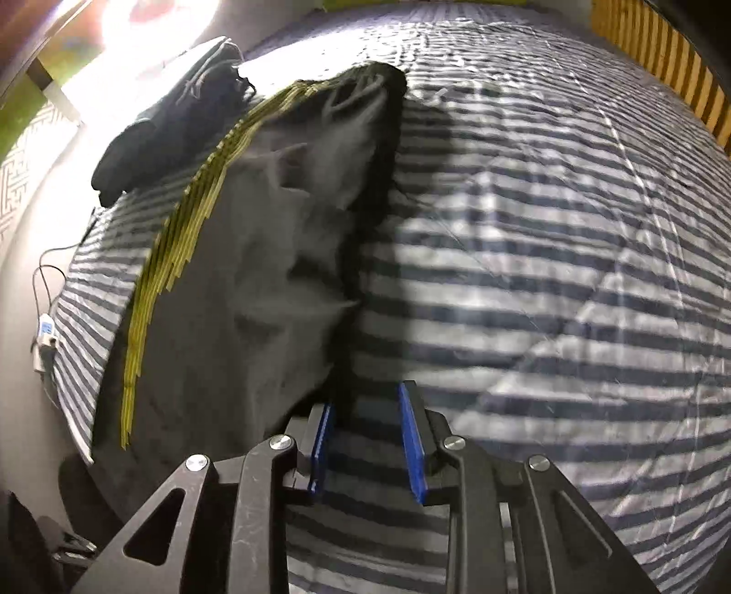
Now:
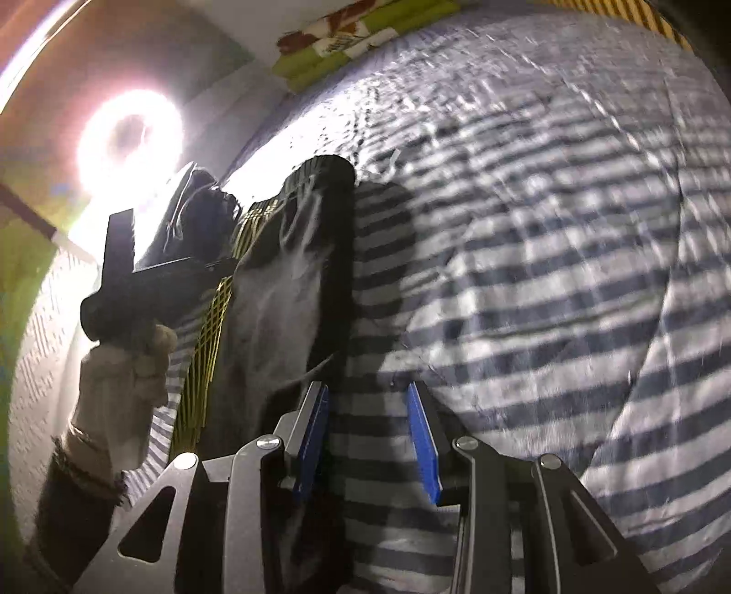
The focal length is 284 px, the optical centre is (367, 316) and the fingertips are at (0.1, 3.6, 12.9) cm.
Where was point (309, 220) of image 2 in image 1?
[368, 106]
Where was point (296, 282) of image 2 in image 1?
[341, 146]
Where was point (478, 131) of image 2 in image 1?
[515, 104]
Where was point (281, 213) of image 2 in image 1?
[330, 90]
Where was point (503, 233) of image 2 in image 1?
[520, 172]
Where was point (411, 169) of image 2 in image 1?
[454, 106]
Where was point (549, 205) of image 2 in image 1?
[557, 170]
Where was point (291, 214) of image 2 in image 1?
[344, 95]
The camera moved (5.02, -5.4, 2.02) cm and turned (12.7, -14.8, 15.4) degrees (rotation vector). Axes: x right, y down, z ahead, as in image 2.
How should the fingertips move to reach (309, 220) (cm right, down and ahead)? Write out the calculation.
In image 1: (368, 106)
Lens distortion: too large to triangulate
Estimated depth ≈ 20.0 cm
Right of the camera ≈ -4.3 cm
Down from the camera ≈ -7.1 cm
Offset = (right, down, depth) - fingertips = (-4.3, -7.1, 20.0) - (0.1, 3.6, 12.9) = (-4.4, -10.7, 7.1) cm
If I closed now, would that point be between the fingertips? no
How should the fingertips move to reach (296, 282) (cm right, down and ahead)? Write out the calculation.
In image 1: (341, 146)
Lens distortion: too large to triangulate
Estimated depth ≈ 18.8 cm
Right of the camera = (x - centre x) · depth / focal length = (296 - 367) · 18.8 / 284 = -4.7 cm
Down from the camera = (y - centre y) · depth / focal length = (282 - 316) · 18.8 / 284 = -2.3 cm
Offset = (right, down, depth) - fingertips = (-4.7, -2.3, 18.8) - (0.1, 3.6, 12.9) = (-4.8, -5.9, 5.9) cm
If I closed now, would that point be between the fingertips? no
